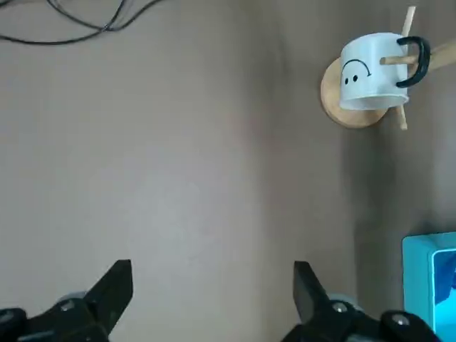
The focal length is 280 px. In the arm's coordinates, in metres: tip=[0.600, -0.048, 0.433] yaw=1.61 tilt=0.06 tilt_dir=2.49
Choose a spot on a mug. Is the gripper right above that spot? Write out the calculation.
Mug: pixel (371, 85)
Where the gripper would land: (221, 181)
Error right in the image ≈ 0.207 m
Error up in the image ≈ 0.154 m
Image right, in the arm's axes = (cos(yaw), sin(yaw)) = (cos(1.61), sin(1.61)) = (-0.039, 0.999)
Image up, in the arm's axes = (-sin(yaw), cos(yaw)) = (-0.999, -0.039)
Move = error right × image right + error up × image up = 0.207 × (-0.039, 0.999) + 0.154 × (-0.999, -0.039) = (-0.162, 0.201) m
Goal = tip + move = (0.600, -0.048) + (-0.162, 0.201) = (0.438, 0.153) m
Length of the move = √((-0.162)² + 0.201²) = 0.258 m
Lined up (within 0.02 m)? 0.258 ≥ 0.02, so no
